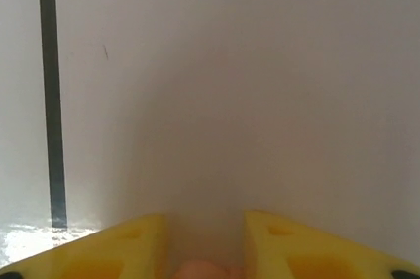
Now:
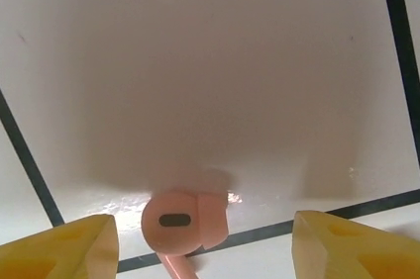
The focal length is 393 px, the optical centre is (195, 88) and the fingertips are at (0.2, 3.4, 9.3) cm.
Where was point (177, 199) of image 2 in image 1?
[211, 270]
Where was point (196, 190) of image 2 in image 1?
[229, 264]
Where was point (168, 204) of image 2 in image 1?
[203, 273]
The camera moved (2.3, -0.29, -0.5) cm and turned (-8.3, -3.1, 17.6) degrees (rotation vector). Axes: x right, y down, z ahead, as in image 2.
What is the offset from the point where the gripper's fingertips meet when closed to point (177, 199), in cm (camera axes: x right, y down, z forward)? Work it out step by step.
In image 1: (211, 270)
Lens distortion: small
Without the rotation = (211, 270) rotated by (8.3, 3.1, -17.6) degrees = (274, 191)
Parallax in x = 274 - 177 = 97 px
Pixels from centre = 274 - 195 = 79 px
Depth = (focal length * move right - pixels from centre * move ahead) / parallax = (393 * 2.3 - 79 * (-0.5)) / 97 = (903.9 - (-39.5)) / 97 = 943.4 / 97 = 9.7 cm
Right of the camera = (x - centre x) * depth / focal length = (177 - 195) * 9.7 / 393 = -0.4 cm
Down from the camera = (y - centre y) * depth / focal length = (199 - 88) * 9.7 / 393 = 2.7 cm
Offset = (right, down, depth) - fingertips = (-0.4, 2.7, 9.7) - (0.2, 3.4, 9.3) = (-0.6, -0.7, 0.4) cm
Between the fingers? maybe
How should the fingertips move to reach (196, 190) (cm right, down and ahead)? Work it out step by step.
In image 1: (229, 264)
Lens distortion: small
Without the rotation = (229, 264) rotated by (8.3, 3.1, -17.6) degrees = (289, 181)
Parallax in x = 289 - 196 = 93 px
Pixels from centre = 289 - 195 = 94 px
Depth = (focal length * move right - pixels from centre * move ahead) / parallax = (393 * 2.3 - 94 * (-0.5)) / 93 = (903.9 - (-47)) / 93 = 950.9 / 93 = 10.2 cm
Right of the camera = (x - centre x) * depth / focal length = (196 - 195) * 10.2 / 393 = 0.0 cm
Down from the camera = (y - centre y) * depth / focal length = (190 - 88) * 10.2 / 393 = 2.6 cm
Offset = (right, down, depth) - fingertips = (0.0, 2.6, 10.2) - (0.2, 3.4, 9.3) = (-0.2, -0.8, 0.9) cm
Between the fingers? maybe
